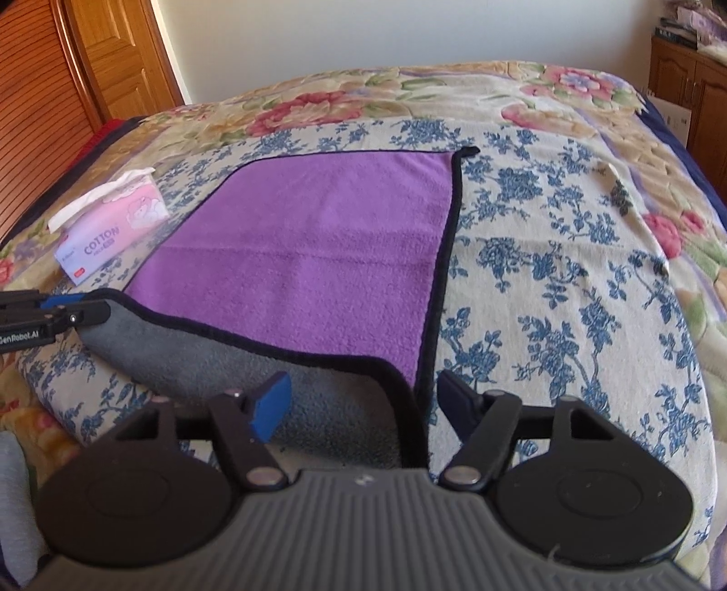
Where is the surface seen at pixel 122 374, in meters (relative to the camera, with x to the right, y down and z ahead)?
(-0.183, 0.058, 0.201)

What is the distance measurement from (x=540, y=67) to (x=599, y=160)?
1.718 feet

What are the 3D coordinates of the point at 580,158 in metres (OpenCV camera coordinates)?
(0.250, -0.161, 0.307)

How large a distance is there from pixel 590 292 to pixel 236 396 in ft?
0.708

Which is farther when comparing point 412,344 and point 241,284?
point 241,284

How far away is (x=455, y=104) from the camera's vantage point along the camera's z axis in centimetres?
50.1

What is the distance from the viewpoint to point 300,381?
0.163 m

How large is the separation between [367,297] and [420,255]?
48 mm

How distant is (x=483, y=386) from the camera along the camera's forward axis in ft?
0.538

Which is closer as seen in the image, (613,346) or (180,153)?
(613,346)

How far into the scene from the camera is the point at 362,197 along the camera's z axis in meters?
0.296

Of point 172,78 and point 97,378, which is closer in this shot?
point 97,378

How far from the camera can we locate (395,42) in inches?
46.98

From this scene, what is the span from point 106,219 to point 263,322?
26.3 centimetres

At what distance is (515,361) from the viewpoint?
17.0 centimetres

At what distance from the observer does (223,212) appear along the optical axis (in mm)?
324

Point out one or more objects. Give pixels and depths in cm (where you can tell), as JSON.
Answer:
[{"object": "wooden door", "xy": [114, 59]}, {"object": "floral bedspread", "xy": [568, 273], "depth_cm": 20.3}]

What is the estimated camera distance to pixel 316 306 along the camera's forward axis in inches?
8.41
